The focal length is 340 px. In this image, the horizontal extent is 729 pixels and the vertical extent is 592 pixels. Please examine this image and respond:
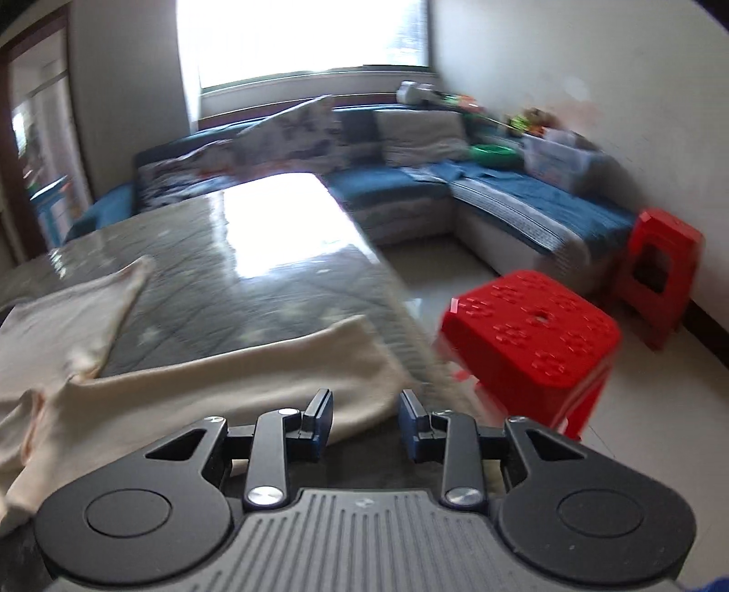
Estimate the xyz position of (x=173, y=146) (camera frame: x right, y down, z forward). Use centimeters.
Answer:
(-112.6, -99.9, 160.0)

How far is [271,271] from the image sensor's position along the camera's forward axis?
304 millimetres

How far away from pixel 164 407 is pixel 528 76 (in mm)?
2450

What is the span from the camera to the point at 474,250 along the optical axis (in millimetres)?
1594

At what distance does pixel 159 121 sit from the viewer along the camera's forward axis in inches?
61.43

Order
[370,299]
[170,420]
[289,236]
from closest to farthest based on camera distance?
[170,420] → [370,299] → [289,236]

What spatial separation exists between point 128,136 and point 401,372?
2.308 metres

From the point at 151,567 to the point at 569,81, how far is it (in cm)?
224.9

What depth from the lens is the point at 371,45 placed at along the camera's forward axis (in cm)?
226.5

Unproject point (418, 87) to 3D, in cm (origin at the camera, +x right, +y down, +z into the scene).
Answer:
(38.7, -159.3, 195.8)

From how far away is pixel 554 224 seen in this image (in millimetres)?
1118

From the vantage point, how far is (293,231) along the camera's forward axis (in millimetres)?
375

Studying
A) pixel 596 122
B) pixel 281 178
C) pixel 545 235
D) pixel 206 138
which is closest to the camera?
pixel 281 178

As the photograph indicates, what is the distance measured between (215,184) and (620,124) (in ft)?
7.089

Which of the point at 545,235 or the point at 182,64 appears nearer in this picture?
the point at 545,235

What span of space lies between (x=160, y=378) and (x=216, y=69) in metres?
2.917

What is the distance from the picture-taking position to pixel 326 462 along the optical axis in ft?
0.502

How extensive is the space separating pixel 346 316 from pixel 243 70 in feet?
9.447

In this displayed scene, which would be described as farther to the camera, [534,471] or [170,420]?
[170,420]

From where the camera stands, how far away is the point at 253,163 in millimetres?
1727

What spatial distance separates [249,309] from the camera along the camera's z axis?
259 mm

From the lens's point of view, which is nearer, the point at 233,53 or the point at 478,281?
the point at 478,281

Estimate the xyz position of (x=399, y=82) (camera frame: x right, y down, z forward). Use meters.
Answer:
(0.314, -2.017, 2.421)
